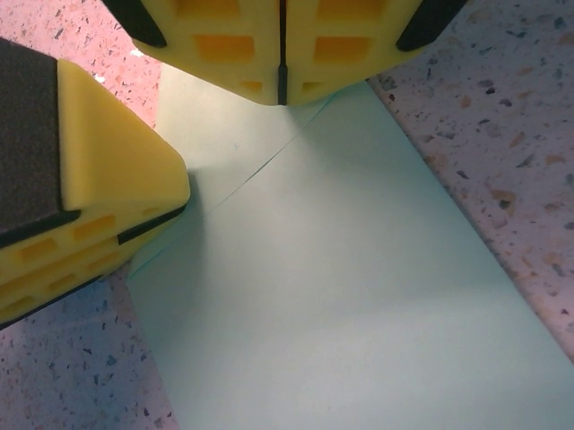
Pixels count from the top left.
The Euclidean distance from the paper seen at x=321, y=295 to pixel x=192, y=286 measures 4 centimetres.
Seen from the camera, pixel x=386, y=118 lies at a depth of 8 centimetres.
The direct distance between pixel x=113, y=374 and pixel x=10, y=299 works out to 5 centimetres.
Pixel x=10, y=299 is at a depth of 8 centimetres.
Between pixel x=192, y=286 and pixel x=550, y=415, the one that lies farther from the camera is pixel x=192, y=286.
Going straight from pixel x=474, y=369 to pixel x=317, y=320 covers 4 centimetres.
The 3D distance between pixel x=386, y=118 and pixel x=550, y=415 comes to 7 centimetres.
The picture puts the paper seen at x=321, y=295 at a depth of 9 centimetres.
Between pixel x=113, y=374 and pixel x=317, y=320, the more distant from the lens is pixel x=113, y=374.
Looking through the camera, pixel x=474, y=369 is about 7 centimetres away.
